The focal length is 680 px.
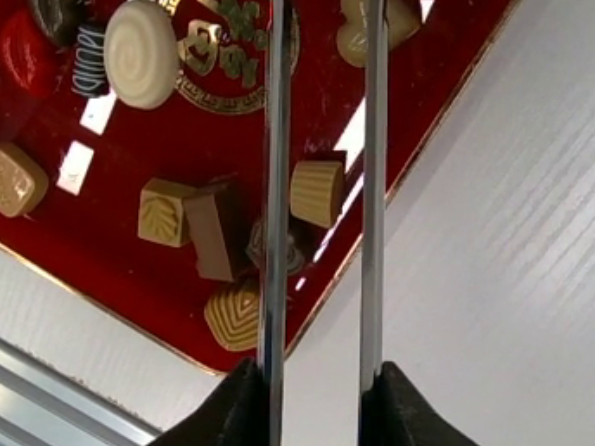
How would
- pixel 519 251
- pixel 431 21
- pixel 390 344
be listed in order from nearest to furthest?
1. pixel 431 21
2. pixel 519 251
3. pixel 390 344

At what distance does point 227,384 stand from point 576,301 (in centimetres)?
18.4

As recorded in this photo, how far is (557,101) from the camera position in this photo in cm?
23.9

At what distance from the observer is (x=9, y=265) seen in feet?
1.020

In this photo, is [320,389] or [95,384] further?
[95,384]

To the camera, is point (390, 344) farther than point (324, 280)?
Yes

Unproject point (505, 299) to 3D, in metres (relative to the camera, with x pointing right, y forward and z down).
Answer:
(0.083, 0.265, 0.031)

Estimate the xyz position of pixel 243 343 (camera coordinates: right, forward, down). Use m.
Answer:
(-0.022, 0.274, 0.049)

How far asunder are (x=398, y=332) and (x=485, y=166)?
7.7cm

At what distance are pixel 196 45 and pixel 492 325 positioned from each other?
0.158 m

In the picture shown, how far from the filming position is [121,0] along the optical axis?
10.22 inches

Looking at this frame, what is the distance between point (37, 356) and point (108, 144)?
0.381 feet

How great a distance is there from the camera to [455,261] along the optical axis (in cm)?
26.5

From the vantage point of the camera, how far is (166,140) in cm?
27.3

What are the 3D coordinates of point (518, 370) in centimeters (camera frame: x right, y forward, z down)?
(9.2, 27.3, 6.1)

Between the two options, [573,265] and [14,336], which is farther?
[14,336]

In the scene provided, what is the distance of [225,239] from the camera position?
0.258 m

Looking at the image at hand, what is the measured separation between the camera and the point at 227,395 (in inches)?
4.53

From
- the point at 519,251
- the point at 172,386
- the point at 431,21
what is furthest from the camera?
the point at 172,386

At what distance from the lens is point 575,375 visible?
26.9cm

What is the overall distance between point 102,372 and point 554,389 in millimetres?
205

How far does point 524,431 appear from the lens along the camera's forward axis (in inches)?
11.06

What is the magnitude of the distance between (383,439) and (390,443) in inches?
0.55
